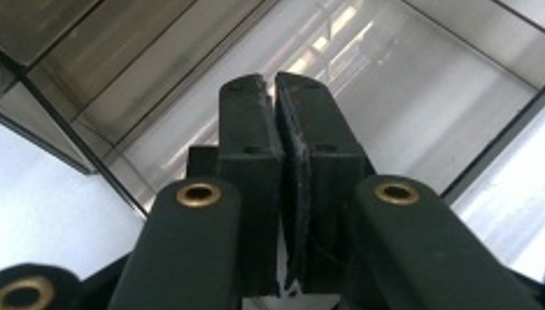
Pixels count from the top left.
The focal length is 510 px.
Looking at this photo, what's the depth of the surface at (x=464, y=215)? Roughly is fine.
Answer:
102 millimeters.
Looking at this photo, what's the depth of the surface at (x=166, y=134)? Roughly is fine.
Answer:
122 millimeters.
Looking at this photo, what's the depth of the surface at (x=338, y=166)? Roughly is fine.
Answer:
80 millimeters.
Looking at this photo, what's the depth of the surface at (x=112, y=234)? Roughly is fine.
Answer:
116 millimeters.
Looking at this photo, what's the depth of the surface at (x=87, y=136)? Roughly is fine.
Answer:
126 millimeters.
Looking at this photo, what's the depth of the surface at (x=164, y=75)? Roughly is fine.
Answer:
127 millimeters.
